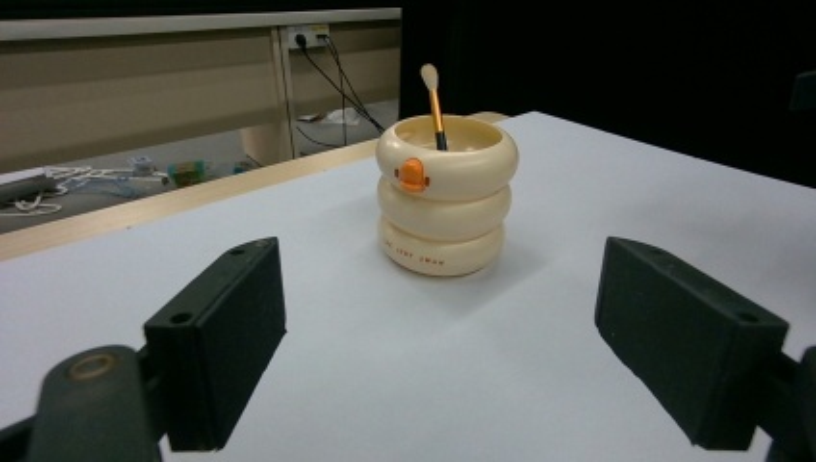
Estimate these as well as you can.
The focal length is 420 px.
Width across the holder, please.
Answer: 3.8 inches
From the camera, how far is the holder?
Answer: 10.8 inches
